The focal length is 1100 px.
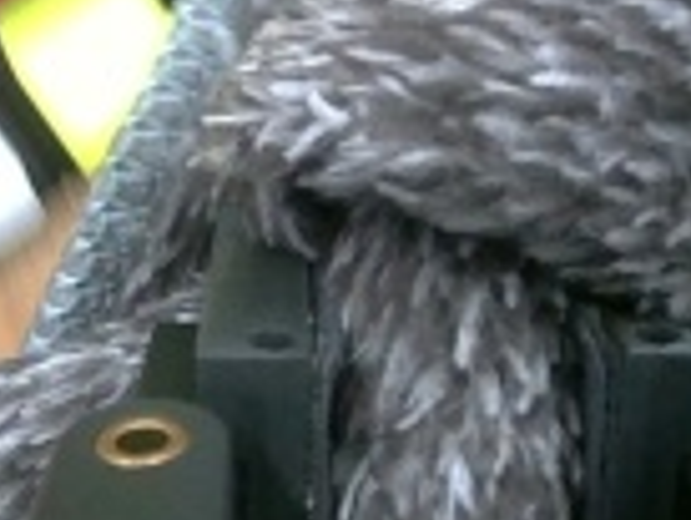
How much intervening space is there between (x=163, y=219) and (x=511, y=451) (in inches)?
1.74

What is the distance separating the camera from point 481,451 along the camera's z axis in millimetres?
74

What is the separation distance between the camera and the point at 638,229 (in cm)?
7.3

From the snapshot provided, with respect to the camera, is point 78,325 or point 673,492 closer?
point 673,492

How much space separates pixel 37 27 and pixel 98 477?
67 millimetres

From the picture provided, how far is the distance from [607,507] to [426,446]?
0.042ft

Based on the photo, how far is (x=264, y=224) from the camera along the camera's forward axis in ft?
0.268

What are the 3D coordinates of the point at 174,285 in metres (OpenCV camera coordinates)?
(-0.016, 0.002, 0.106)

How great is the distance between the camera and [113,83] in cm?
10.5

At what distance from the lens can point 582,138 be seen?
72mm

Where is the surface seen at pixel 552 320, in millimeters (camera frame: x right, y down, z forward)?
(14, 4, 78)

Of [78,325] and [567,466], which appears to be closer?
[567,466]

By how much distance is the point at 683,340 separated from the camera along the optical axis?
0.242ft

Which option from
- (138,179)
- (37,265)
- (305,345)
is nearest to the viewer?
(305,345)

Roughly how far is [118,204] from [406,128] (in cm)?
4.3

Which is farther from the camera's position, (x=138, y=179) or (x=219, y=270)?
(x=138, y=179)

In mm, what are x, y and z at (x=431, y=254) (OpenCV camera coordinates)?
(6, 0, 78)

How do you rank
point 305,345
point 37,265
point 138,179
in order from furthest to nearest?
point 37,265, point 138,179, point 305,345

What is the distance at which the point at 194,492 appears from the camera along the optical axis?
0.205ft

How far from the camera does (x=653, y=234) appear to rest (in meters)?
0.074

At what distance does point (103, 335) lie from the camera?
10.0 centimetres

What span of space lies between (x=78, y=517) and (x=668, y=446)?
0.038m
